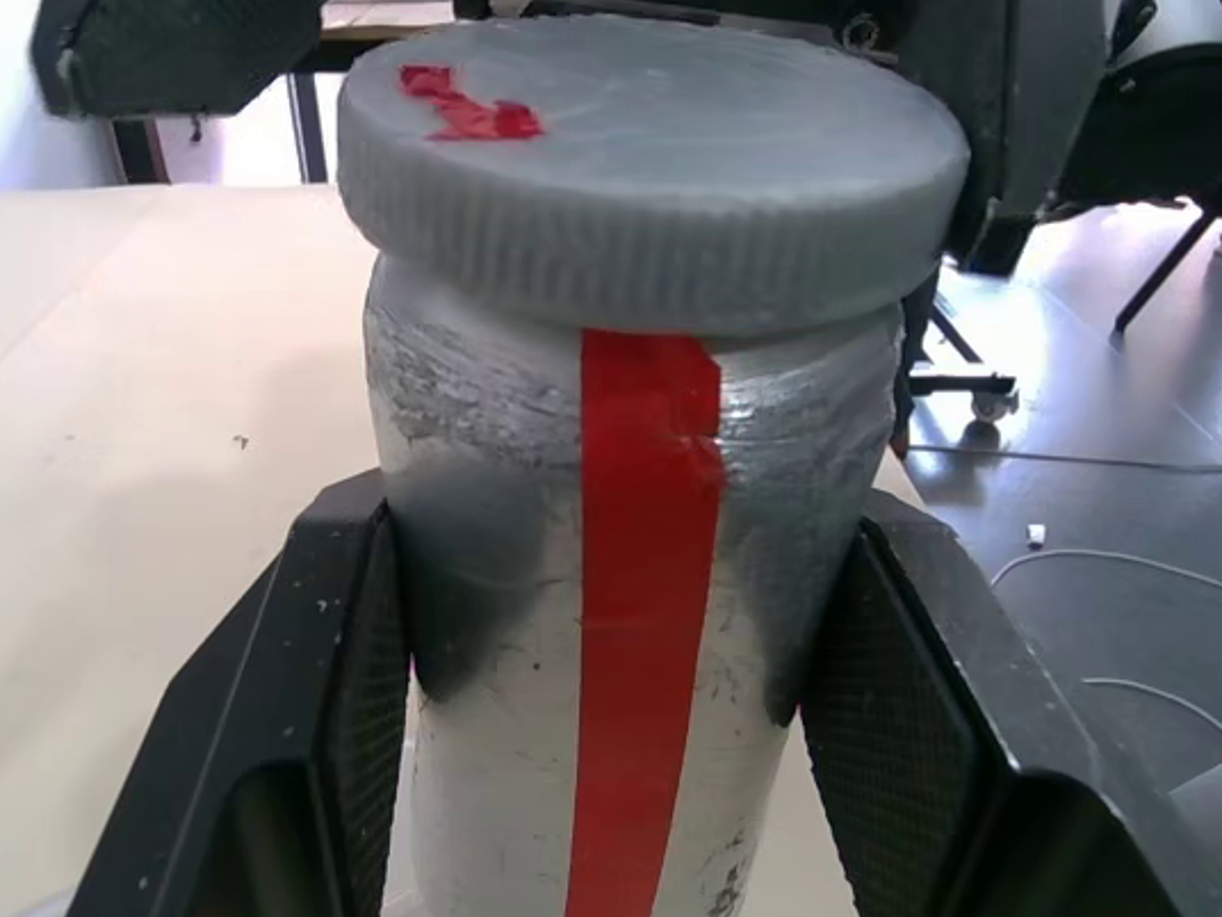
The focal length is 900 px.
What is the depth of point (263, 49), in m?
0.09
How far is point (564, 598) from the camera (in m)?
0.07
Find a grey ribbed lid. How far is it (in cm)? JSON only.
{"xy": [653, 147], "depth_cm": 6.0}
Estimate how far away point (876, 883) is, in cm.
7.1
